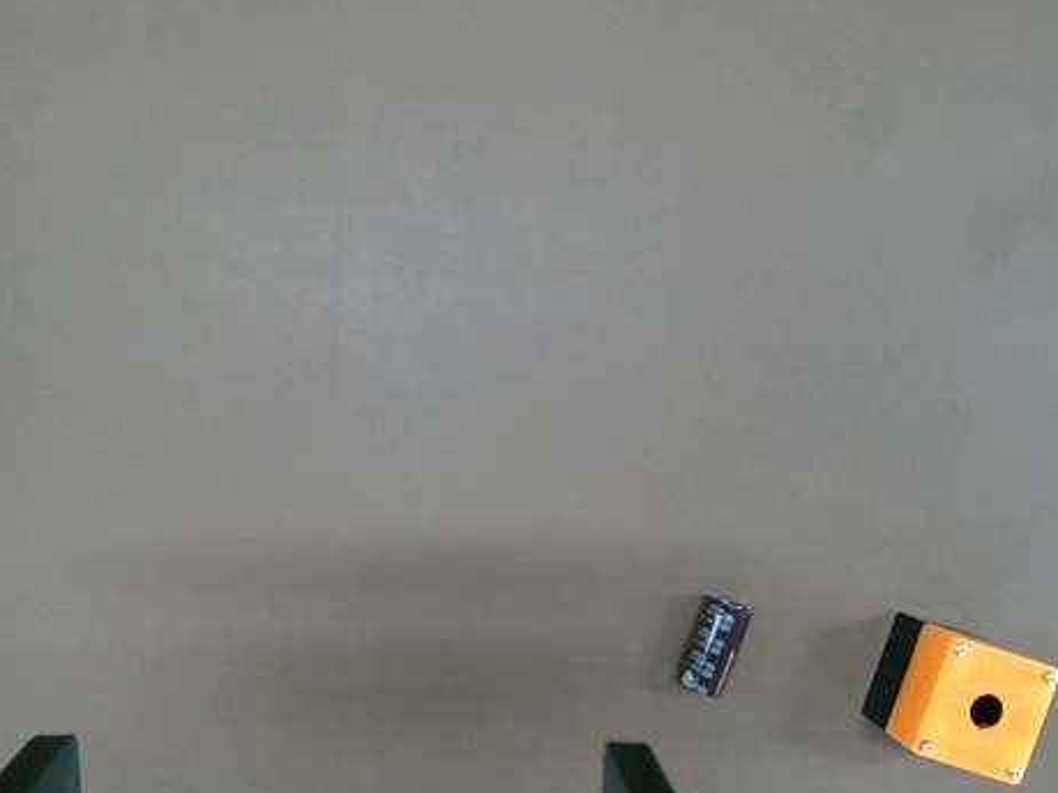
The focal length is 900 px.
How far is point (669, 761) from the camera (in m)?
0.613
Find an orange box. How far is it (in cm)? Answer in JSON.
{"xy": [964, 701], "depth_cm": 54.9}
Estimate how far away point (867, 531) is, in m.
0.601
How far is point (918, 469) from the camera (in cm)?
59.8
